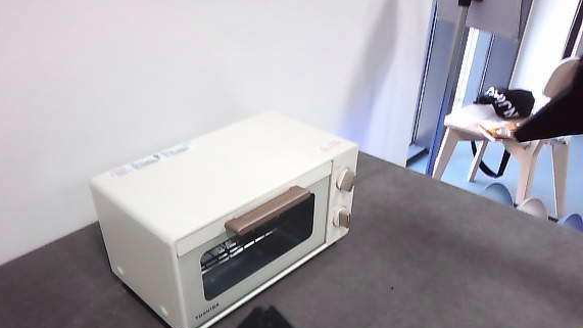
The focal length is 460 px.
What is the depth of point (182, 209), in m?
0.584
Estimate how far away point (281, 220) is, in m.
0.676
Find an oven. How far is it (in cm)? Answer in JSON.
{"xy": [226, 213], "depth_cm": 58.1}
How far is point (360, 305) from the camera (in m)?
0.719
